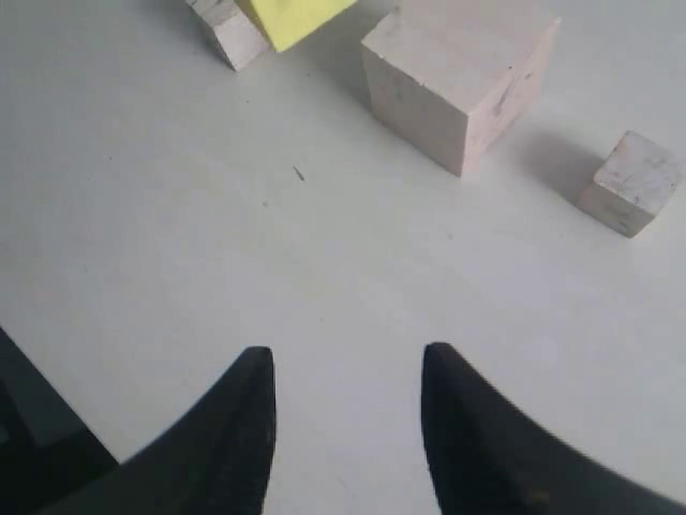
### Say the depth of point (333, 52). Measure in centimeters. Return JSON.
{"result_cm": 41.0}

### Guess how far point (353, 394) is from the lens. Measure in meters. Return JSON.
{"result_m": 0.322}

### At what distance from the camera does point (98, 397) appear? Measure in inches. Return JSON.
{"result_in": 13.8}

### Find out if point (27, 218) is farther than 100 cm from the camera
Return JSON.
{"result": false}

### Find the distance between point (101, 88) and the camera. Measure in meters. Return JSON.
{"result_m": 0.438}

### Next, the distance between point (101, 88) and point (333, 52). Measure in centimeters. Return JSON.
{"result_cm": 19.5}

